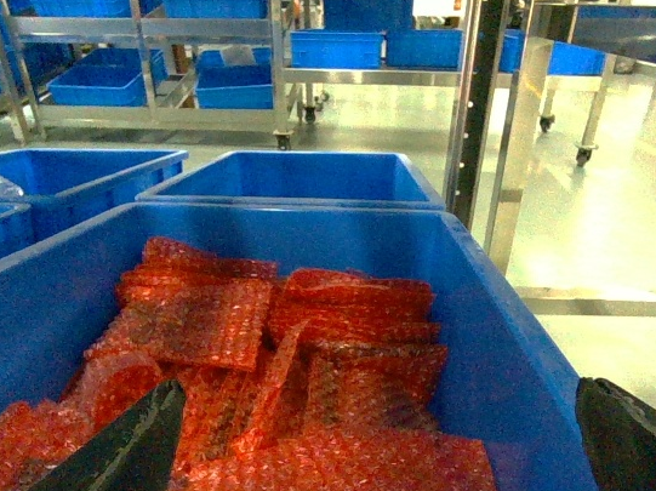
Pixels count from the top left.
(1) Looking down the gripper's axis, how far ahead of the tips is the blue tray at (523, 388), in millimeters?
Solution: 101 mm
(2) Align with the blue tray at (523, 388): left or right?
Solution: right
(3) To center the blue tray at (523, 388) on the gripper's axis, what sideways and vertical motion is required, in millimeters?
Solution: 80 mm to the right, 85 mm down
